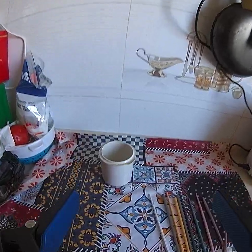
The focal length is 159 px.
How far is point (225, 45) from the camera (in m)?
0.315
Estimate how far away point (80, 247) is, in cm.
26.2
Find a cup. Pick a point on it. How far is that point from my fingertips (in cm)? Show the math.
Where the fingertips would meet: pixel (145, 186), depth ~ 13.1 cm
Cup: pixel (117, 163), depth ~ 35.8 cm
Ahead = object depth - fingertip depth = 35.8 - 13.1 = 22.7 cm
Right of the fingertips ~ -6.4 cm
Down from the fingertips ~ 0.7 cm
Total distance = sqrt(ahead**2 + right**2 + down**2) = sqrt(22.7**2 + (-6.4)**2 + 0.7**2) = 23.6 cm
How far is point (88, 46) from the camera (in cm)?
36.3
